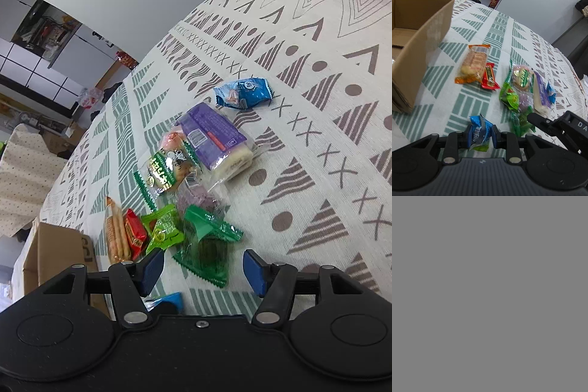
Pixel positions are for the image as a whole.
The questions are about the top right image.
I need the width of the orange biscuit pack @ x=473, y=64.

About 4.1 centimetres.

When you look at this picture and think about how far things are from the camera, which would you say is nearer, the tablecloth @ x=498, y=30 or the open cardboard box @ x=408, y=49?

The open cardboard box.

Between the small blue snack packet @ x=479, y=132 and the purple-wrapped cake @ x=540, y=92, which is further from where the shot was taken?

The purple-wrapped cake.

